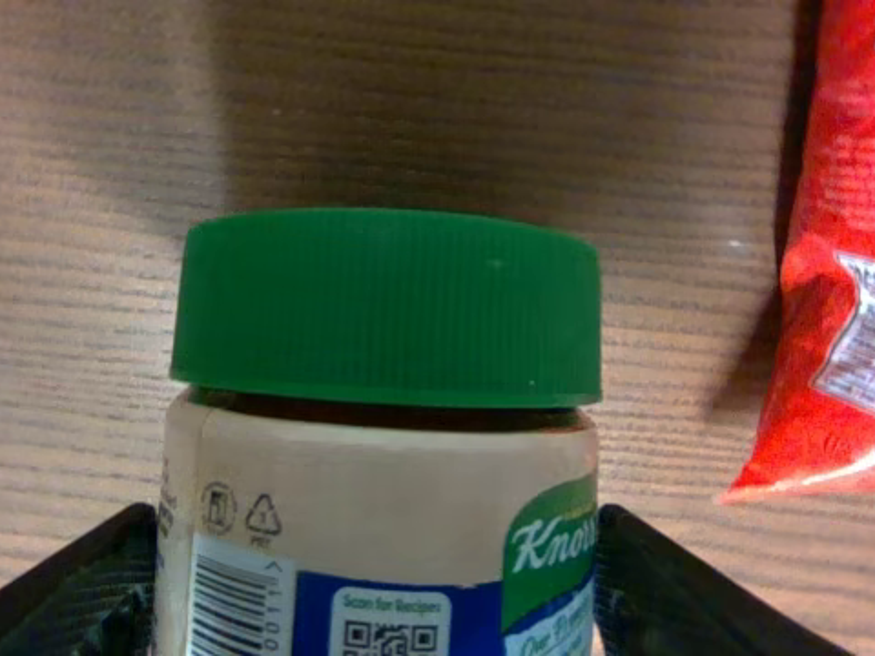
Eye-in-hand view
Would it be wrong to deny that the green-lidded Knorr jar is to the right of the red snack packet @ (874,257), from the camera's perspective?

no

Would a rightward sideways sweep of the gripper, in the camera's view, be the direction that could clip the red snack packet @ (874,257)?

yes

If an editor dragged the two together until they overlapped, respecting occlusion by depth, which of the red snack packet @ (874,257) or the green-lidded Knorr jar would get covered?

the red snack packet

In a depth map coloured red for near and blue for far, would the red snack packet @ (874,257) be bluer than the green-lidded Knorr jar?

yes

